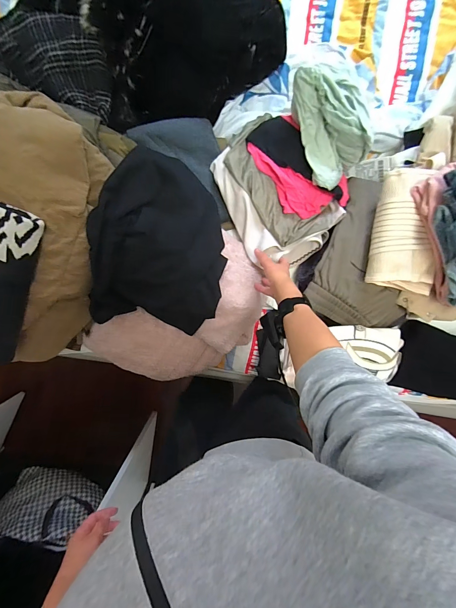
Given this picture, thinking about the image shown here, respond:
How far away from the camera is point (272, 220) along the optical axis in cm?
73.4

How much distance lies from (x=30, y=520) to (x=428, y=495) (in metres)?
1.52

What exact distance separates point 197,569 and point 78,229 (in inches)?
21.81

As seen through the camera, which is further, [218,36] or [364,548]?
[218,36]

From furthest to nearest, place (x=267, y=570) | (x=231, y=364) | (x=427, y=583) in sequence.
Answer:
1. (x=231, y=364)
2. (x=267, y=570)
3. (x=427, y=583)

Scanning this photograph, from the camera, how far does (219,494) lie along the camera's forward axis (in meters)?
0.25

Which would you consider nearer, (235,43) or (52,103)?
(52,103)

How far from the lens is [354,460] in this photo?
0.23 m

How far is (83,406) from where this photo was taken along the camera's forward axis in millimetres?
1548

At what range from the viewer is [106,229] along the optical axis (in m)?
0.56

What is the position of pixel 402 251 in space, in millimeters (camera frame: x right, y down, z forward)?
(358, -108, 609)

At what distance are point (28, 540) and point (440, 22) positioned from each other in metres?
2.10

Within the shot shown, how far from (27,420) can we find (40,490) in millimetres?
356

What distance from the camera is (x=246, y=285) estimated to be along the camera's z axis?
0.71 metres

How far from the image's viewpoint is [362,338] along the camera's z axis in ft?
2.35

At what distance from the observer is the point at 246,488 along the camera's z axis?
0.25m

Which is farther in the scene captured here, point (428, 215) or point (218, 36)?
point (218, 36)

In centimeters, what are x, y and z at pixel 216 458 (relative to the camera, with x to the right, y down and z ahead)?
(-1.2, 15.8, 30.5)

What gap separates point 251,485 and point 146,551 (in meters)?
0.09

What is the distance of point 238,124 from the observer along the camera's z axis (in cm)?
77.6

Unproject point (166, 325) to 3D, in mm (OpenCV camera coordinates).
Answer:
(-157, 56, 754)

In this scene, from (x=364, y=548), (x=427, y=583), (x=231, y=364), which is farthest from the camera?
(x=231, y=364)

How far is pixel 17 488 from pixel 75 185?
1420 mm
